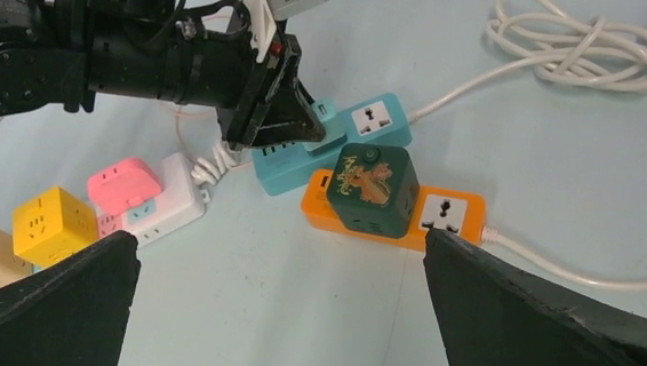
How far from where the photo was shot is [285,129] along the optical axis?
42.2 centimetres

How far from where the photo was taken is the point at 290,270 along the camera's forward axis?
46.5cm

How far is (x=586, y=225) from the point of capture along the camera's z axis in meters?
0.413

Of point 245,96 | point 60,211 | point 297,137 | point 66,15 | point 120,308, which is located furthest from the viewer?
point 60,211

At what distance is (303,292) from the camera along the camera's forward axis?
0.450 m

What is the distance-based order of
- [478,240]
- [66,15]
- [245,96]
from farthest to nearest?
[478,240] → [245,96] → [66,15]

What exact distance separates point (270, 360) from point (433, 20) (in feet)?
1.366

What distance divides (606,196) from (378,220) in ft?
0.633

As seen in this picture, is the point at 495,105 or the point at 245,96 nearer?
the point at 245,96

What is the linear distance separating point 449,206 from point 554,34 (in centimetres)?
20.9

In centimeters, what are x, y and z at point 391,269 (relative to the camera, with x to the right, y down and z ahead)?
(5.9, 7.6, 43.8)

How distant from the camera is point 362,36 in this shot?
60.3 cm

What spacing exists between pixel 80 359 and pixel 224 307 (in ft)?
1.222

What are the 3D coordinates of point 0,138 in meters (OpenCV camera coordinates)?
(-0.500, -0.068, 0.717)

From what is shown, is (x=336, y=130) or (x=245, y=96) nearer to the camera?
(x=245, y=96)

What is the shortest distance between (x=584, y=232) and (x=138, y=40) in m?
0.369

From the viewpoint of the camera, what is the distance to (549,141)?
462 mm

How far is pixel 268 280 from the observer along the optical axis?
0.465 m

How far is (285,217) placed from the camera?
498mm

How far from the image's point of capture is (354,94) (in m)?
0.558

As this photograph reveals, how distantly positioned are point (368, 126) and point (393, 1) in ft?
0.714

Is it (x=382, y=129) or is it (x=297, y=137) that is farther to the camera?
(x=382, y=129)

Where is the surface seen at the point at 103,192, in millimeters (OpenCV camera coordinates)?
(-225, 10, 484)
